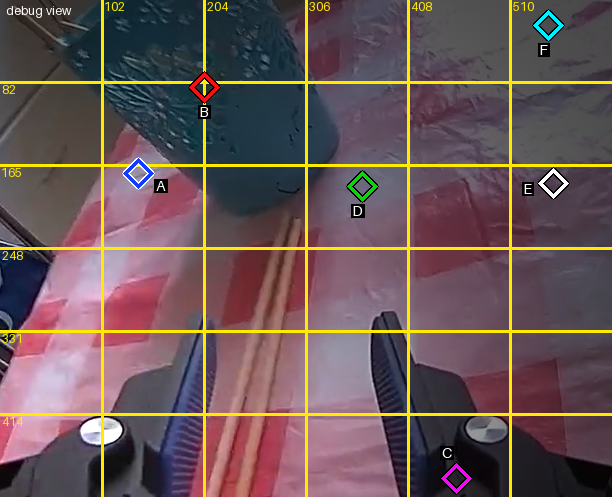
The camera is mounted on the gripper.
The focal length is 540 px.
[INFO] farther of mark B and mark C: Mark B.
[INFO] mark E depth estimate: 23 centimeters.
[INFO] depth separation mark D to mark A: 17 centimeters.
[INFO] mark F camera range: 30 centimeters.
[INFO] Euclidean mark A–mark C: 46 centimeters.
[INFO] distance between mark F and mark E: 14 centimeters.
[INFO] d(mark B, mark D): 11 centimeters.
